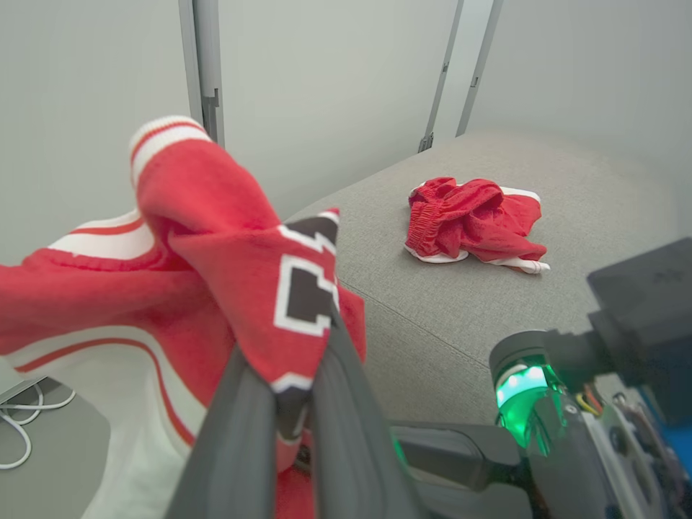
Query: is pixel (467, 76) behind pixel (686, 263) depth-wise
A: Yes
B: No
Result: A: Yes
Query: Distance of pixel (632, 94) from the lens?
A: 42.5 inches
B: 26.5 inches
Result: A: 42.5 inches
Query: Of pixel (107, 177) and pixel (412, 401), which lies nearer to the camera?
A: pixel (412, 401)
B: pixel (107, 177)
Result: A: pixel (412, 401)
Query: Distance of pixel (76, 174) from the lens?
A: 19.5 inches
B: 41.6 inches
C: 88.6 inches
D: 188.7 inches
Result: A: 19.5 inches
